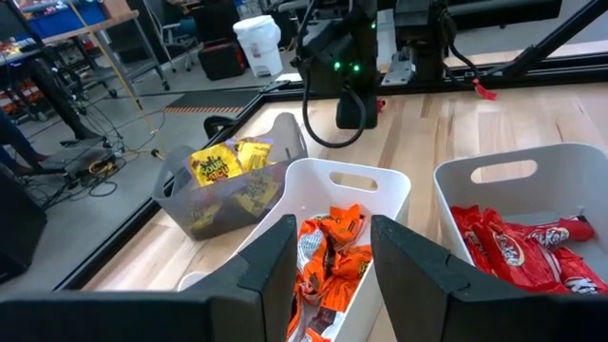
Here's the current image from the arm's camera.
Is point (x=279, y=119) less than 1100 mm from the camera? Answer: yes
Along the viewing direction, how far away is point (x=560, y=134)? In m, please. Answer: 0.403 m
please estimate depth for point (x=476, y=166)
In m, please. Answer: 0.286 m
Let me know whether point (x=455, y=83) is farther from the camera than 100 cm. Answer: no
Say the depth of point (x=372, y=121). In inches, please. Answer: 17.7 in
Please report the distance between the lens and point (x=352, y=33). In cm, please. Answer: 38.2 cm
